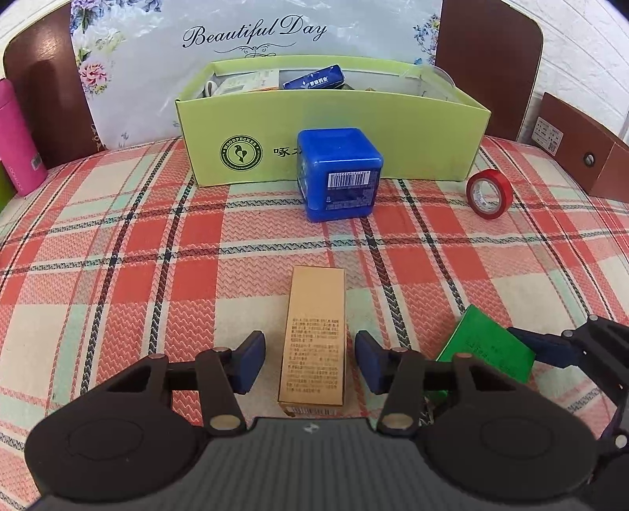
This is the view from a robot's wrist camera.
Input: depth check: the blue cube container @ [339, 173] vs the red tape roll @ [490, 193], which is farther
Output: The red tape roll is the more distant one.
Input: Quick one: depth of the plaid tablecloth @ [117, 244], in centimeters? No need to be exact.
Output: Depth: 21 cm.
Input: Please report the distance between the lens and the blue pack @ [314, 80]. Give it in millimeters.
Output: That's 231 mm.
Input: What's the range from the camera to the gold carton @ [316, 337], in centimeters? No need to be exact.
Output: Its depth is about 14 cm.
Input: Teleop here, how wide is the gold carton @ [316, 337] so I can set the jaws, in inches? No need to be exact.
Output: I'd put it at 1 in.
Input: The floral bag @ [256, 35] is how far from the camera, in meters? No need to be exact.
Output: Roughly 0.27 m.
